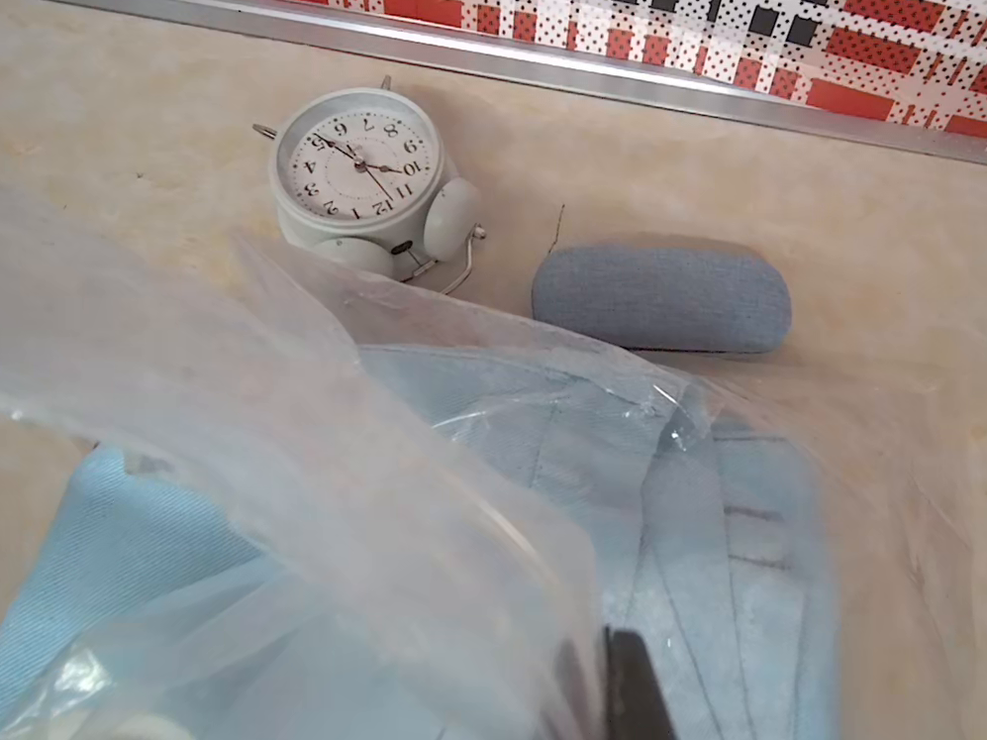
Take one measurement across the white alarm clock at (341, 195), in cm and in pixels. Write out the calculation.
Physical size ≈ 10.8 cm
Endpoints: (277, 219), (448, 157)
Size in pixels = √((448 - 277)² + (219 - 157)²) = 182 px
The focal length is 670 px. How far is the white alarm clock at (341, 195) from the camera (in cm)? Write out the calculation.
Depth = focal length · physical size / size in pixels = 670 · 10.8 / 182 = 39.8 cm
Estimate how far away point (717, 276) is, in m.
0.427
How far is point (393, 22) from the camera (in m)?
0.557
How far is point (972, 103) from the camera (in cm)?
53.1
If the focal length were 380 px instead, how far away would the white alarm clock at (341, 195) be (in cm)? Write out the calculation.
Depth = focal length · physical size / size in pixels = 380 · 10.8 / 182 = 22.5 cm
